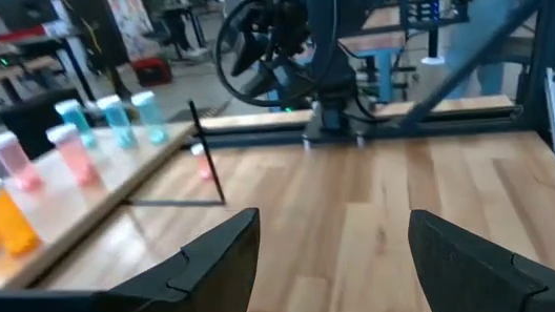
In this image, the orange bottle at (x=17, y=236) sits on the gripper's left.
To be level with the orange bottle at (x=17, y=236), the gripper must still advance 5.6 in.
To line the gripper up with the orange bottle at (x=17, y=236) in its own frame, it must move 3.7 in down.
